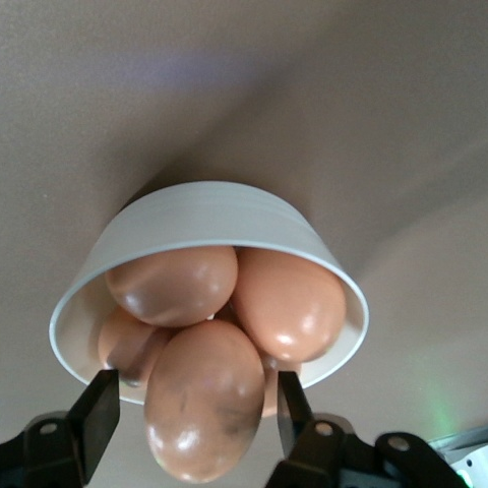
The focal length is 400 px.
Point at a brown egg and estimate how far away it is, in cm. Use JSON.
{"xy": [202, 407], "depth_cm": 12.1}
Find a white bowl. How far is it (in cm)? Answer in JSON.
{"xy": [202, 212], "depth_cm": 12.0}
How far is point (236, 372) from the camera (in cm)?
12.7
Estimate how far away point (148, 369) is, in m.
0.147
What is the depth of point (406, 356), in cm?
27.6
